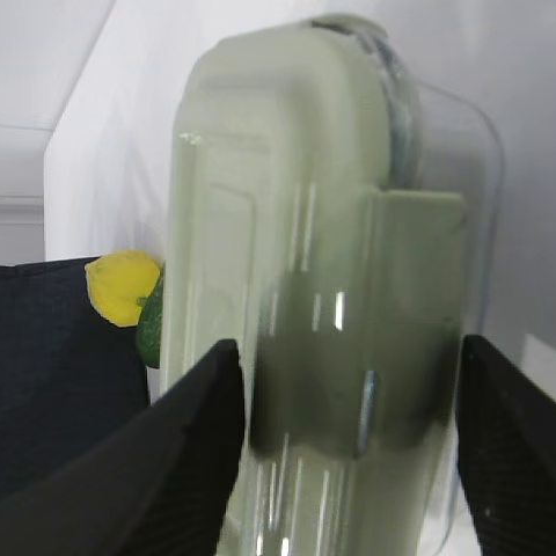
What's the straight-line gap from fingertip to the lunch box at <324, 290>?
1.1 inches.
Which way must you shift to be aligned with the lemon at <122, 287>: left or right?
Left.
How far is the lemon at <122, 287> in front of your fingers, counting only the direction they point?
8.9 inches.
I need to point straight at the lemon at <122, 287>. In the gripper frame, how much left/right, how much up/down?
Left by 5.4 inches, down by 3.7 inches.
